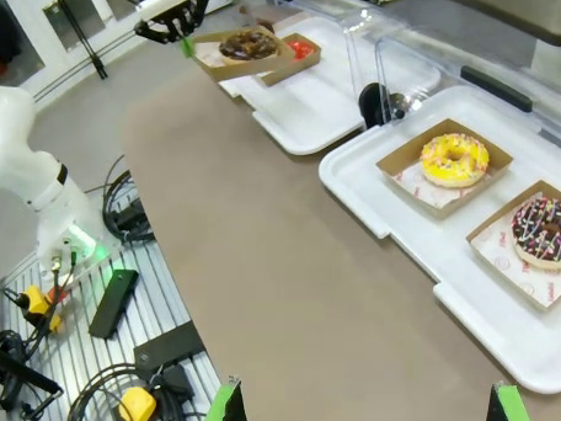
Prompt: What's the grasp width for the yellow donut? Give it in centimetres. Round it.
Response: 9 cm

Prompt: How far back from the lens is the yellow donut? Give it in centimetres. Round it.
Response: 59 cm

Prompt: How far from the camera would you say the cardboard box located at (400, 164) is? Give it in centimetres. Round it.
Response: 62 cm

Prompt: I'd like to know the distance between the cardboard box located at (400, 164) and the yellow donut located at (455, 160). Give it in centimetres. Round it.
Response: 8 cm

